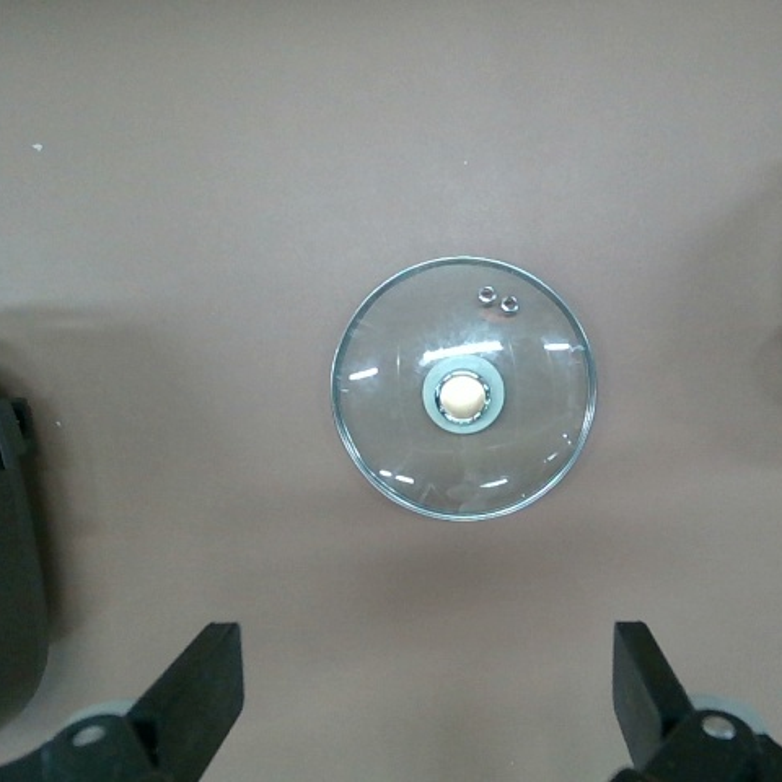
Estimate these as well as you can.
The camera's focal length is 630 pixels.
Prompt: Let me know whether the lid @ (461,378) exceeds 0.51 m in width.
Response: No

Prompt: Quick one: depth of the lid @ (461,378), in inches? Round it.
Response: 22

